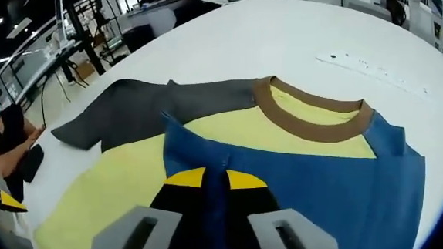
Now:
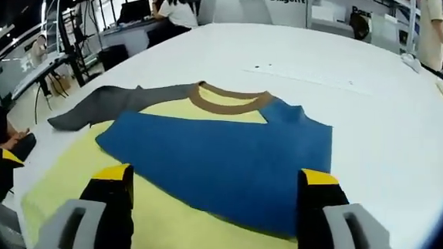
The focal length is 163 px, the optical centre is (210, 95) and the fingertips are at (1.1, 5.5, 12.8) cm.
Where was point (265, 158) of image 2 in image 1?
[384, 219]
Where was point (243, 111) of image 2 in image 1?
[344, 136]
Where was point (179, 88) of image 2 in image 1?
[236, 86]
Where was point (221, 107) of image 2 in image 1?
[312, 127]
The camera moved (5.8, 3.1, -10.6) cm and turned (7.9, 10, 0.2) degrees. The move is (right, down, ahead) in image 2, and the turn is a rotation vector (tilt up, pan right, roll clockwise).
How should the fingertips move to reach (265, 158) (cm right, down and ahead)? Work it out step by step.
Same point in image 1: (384, 219)
Lens distortion: too large to triangulate
Depth by eye ≈ 15.8 cm
Right of the camera ≈ 5.8 cm
Down from the camera ≈ 6.7 cm
From the fingertips = (right, down, depth) - fingertips = (5.8, 6.7, 15.8) - (1.1, 5.5, 12.8) = (4.7, 1.2, 3.0) cm
Would closing now pinch that exact spot? no
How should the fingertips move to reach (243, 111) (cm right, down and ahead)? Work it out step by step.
Same point in image 1: (344, 136)
Lens distortion: too large to triangulate
Depth by eye ≈ 23.0 cm
Right of the camera = (x - centre x) · depth / focal length = (243 - 210) · 23.0 / 163 = 4.7 cm
Down from the camera = (y - centre y) · depth / focal length = (111 - 95) · 23.0 / 163 = 2.3 cm
From the fingertips = (right, down, depth) - fingertips = (4.7, 2.3, 23.0) - (1.1, 5.5, 12.8) = (3.6, -3.2, 10.2) cm
Would closing now pinch that exact spot? no
